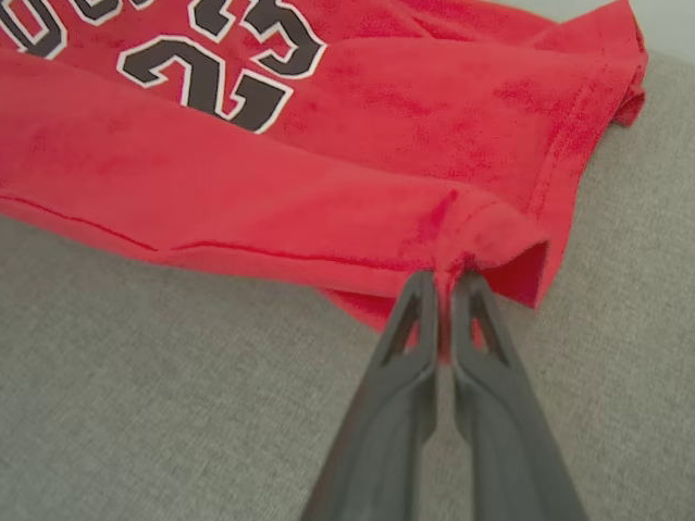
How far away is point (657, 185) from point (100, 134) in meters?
0.216

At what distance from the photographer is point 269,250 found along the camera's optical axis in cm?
15.5

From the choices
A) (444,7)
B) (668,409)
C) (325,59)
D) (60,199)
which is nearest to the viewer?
(668,409)

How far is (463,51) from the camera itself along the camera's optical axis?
225 millimetres

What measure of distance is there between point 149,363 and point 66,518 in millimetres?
52

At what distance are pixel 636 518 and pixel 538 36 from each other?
0.220 m

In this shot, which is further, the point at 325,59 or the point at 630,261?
the point at 325,59

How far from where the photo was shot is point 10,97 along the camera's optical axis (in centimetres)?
20.1

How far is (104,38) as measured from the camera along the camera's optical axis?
10.46 inches

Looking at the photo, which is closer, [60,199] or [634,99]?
[60,199]

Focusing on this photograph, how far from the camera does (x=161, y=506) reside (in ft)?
0.611

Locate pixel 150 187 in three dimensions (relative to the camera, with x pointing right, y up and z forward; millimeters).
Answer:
(-60, 23, 181)

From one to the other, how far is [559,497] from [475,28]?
26.4 centimetres

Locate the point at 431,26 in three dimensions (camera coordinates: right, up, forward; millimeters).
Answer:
(42, 122, 268)

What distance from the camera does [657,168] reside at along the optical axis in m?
0.218

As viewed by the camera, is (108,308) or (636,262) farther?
(108,308)

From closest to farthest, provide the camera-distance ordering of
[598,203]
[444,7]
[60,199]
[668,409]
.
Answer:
1. [668,409]
2. [60,199]
3. [598,203]
4. [444,7]

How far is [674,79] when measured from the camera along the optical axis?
250mm

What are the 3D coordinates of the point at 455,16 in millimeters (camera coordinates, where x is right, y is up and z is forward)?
(57, 133, 278)

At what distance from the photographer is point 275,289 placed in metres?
0.212

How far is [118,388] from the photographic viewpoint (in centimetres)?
20.6

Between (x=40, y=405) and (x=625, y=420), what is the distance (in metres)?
0.201

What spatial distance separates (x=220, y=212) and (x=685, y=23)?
0.370 metres
